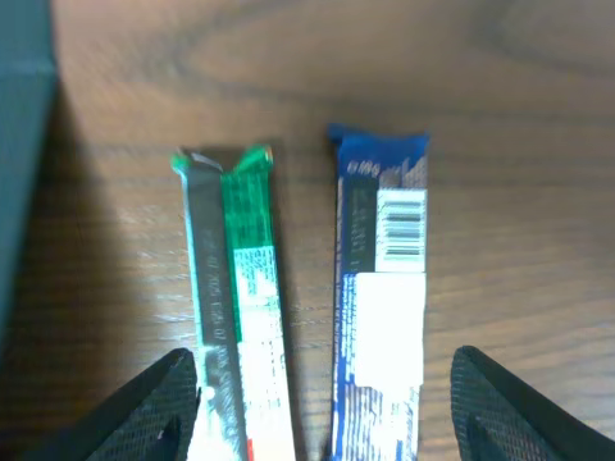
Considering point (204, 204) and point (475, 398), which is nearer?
point (475, 398)

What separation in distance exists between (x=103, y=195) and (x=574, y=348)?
0.656 ft

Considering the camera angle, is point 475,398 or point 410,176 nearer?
point 475,398

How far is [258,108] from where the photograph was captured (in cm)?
16.1

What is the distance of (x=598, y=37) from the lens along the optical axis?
16.9cm

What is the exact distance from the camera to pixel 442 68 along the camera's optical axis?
0.165 m

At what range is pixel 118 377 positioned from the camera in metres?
0.160

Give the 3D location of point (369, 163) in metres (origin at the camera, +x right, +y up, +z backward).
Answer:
(0.023, 0.025, -0.154)

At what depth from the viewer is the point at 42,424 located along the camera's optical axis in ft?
0.520

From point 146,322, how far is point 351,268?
8.1cm

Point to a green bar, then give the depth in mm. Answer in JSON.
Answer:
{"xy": [232, 334], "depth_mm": 156}

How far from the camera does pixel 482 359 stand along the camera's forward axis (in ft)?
0.272

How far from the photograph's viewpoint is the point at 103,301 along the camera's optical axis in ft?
0.521

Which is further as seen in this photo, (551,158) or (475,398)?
(551,158)

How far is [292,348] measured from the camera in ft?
0.537

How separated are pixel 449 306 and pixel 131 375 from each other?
127mm

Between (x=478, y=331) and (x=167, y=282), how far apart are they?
12.6 centimetres

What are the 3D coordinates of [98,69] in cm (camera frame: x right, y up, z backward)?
(-7.9, 6.1, -15.7)

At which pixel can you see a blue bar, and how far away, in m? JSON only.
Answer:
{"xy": [385, 295], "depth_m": 0.153}
